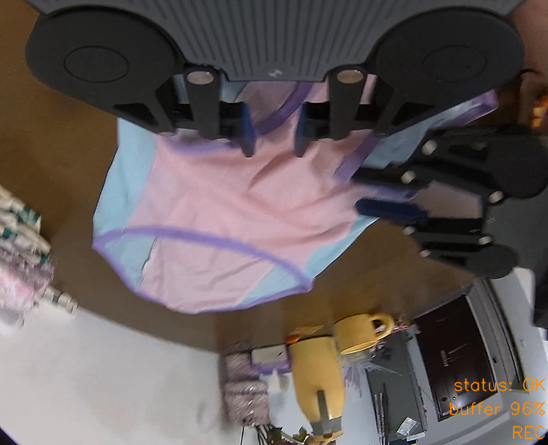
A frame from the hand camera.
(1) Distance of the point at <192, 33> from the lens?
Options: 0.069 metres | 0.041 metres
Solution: 0.041 metres
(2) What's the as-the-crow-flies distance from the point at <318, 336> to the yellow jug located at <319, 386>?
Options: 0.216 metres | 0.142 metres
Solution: 0.142 metres
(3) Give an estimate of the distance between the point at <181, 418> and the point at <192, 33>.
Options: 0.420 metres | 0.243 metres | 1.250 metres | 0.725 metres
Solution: 0.725 metres
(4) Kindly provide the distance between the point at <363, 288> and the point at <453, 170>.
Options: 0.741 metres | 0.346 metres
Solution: 0.346 metres
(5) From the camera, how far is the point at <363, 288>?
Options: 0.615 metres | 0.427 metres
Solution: 0.427 metres
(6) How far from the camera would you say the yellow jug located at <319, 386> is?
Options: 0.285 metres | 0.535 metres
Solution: 0.535 metres
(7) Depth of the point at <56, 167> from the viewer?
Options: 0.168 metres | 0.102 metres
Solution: 0.168 metres
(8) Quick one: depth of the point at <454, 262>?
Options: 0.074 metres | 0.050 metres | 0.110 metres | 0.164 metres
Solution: 0.164 metres
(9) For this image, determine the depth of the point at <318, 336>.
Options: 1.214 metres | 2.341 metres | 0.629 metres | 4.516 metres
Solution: 0.629 metres
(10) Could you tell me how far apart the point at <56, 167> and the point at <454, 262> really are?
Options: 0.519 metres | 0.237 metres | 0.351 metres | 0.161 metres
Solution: 0.351 metres
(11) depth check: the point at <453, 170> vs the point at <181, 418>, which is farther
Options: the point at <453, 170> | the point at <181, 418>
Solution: the point at <181, 418>
